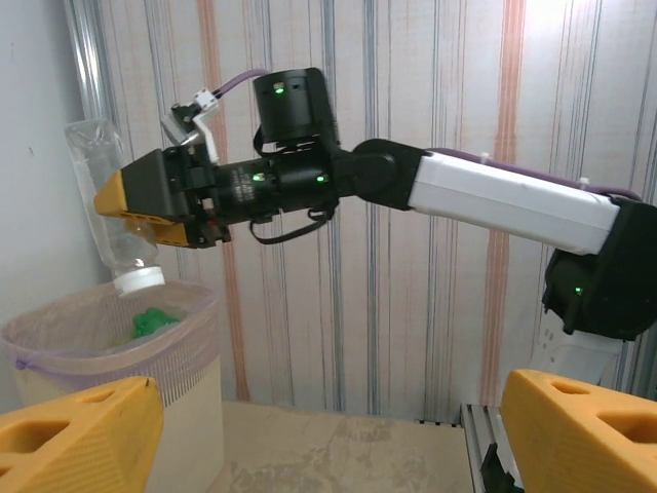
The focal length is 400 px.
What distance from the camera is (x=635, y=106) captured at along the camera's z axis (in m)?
0.620

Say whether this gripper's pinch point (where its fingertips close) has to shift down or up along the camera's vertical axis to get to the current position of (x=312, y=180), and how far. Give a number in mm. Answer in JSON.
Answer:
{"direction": "up", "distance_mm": 93}

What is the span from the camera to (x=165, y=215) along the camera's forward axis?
33.2 centimetres

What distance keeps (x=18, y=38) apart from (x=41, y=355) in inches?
23.81

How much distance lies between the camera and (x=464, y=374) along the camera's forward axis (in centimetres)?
78.7

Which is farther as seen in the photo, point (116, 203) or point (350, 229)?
point (350, 229)

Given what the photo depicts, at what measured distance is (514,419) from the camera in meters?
0.088

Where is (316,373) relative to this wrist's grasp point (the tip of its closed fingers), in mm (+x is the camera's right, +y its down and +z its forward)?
(-17, 244, 766)

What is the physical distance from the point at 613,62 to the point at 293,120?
1.866ft

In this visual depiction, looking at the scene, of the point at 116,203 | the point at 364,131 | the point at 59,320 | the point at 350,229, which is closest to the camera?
the point at 116,203

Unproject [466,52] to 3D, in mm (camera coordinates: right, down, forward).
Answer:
(233, -312, 650)

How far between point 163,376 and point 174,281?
0.695 ft

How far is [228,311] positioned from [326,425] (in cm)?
31.2

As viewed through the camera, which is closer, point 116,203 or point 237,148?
point 116,203

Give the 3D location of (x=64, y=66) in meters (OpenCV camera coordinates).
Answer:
(-0.525, -0.358, 0.799)

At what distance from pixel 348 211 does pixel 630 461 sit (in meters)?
0.709

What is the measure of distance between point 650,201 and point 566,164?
14.6 centimetres

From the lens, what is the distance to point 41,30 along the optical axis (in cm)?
74.9

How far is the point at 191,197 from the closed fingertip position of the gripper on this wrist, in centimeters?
28.7

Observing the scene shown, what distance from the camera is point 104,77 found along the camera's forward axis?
0.791 metres

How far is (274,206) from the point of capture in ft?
1.226

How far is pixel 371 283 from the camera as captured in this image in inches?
30.88

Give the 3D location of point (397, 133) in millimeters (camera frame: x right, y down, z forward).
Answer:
(130, -196, 706)

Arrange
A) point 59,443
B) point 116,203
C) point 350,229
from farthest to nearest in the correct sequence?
1. point 350,229
2. point 116,203
3. point 59,443

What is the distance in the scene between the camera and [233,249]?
0.830 m

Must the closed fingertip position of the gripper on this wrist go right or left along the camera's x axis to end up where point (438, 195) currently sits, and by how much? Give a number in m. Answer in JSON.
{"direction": "right", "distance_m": 0.104}

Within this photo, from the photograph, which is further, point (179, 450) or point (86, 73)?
point (86, 73)
